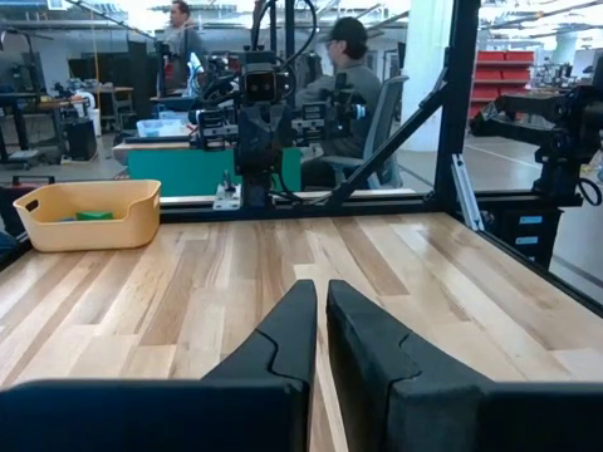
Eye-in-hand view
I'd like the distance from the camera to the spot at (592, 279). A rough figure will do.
~2199 mm
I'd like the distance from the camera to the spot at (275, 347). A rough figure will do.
~68 mm
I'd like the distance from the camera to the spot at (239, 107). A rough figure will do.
~572 mm
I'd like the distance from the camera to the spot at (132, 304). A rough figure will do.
~467 mm
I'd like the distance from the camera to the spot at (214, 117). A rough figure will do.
~562 mm
